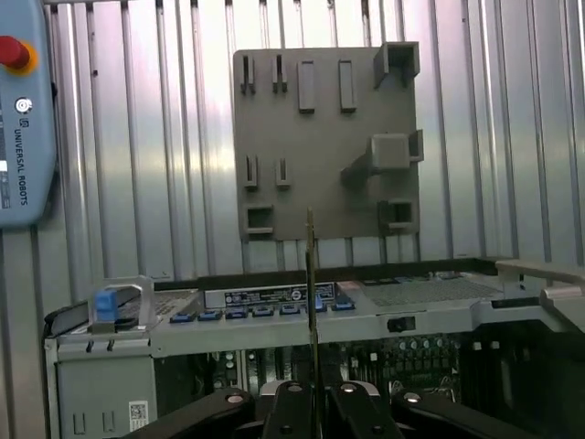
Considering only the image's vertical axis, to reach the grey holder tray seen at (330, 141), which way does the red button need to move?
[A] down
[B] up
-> [A]
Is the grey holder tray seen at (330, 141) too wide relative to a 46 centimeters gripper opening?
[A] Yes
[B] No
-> [B]
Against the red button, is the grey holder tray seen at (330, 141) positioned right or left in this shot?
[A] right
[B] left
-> [A]
